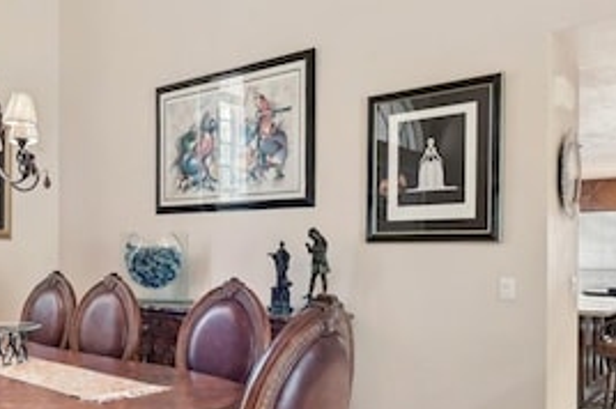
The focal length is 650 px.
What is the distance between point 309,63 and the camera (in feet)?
13.5

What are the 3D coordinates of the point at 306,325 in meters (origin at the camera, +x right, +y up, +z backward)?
(-0.01, -0.29, -1.56)

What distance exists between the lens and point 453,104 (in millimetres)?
3666

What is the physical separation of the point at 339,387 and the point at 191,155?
3.17 meters

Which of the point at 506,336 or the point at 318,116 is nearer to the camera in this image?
the point at 506,336

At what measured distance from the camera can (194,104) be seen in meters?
4.63

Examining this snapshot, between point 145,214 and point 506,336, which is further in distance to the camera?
point 145,214

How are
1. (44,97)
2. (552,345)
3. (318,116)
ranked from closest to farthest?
1. (552,345)
2. (318,116)
3. (44,97)

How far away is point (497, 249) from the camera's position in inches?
139

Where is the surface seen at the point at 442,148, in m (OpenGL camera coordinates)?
(0.65, 0.28, -3.69)

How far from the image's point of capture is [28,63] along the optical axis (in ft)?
17.1

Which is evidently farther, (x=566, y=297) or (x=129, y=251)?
(x=129, y=251)

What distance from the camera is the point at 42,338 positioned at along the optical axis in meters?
3.18

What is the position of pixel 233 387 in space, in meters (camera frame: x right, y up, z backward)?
(-0.27, -0.65, -2.24)

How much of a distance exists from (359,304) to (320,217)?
0.57 m

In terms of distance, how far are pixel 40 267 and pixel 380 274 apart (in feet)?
9.71

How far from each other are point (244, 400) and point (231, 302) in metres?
1.12

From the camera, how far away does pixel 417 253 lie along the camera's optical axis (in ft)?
12.3

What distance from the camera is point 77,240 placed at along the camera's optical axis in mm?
5201

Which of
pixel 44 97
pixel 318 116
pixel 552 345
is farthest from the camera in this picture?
pixel 44 97

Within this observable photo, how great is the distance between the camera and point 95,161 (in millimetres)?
5151

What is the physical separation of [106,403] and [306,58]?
9.04ft

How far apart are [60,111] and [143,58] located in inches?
41.4
